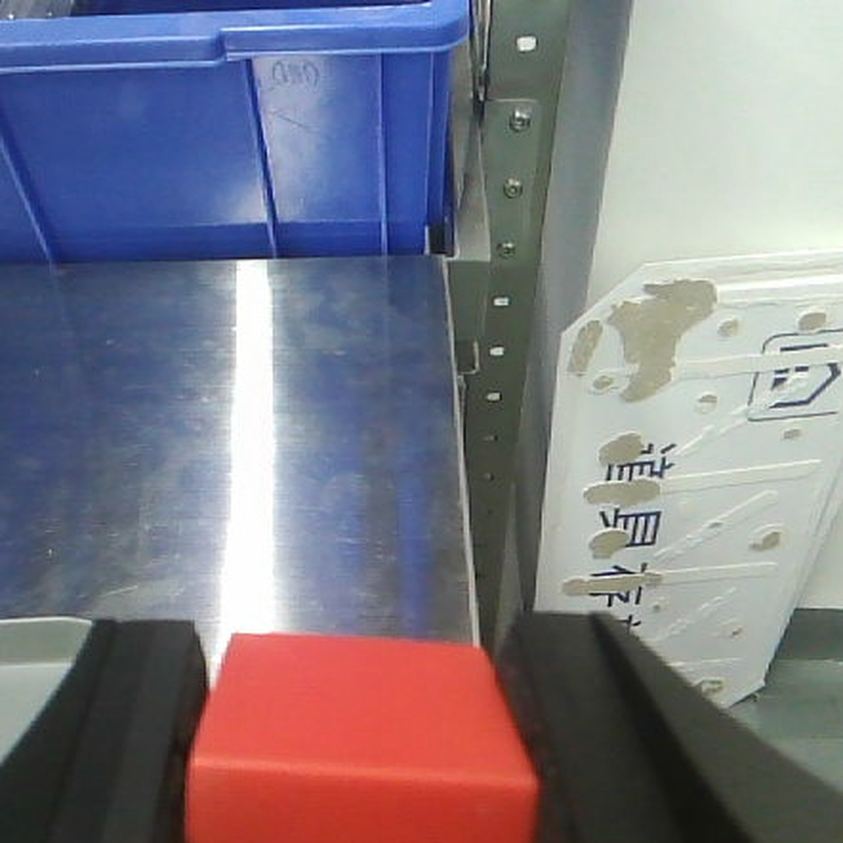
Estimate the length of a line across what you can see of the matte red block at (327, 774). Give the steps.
Actual span ≈ 3.2 cm
Edges: (187, 774), (536, 774)
Span in the image = 536 - 187 = 349 px
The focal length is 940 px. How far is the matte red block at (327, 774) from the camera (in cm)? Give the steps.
Distance from the camera = focal length × actual span / span in the image = 940 × 3.2 / 349 = 8.6 cm
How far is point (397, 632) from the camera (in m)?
0.369
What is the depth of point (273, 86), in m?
0.484
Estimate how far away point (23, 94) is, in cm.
48.9
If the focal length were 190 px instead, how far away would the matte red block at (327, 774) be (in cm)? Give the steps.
Distance from the camera = focal length × actual span / span in the image = 190 × 3.2 / 349 = 1.7 cm
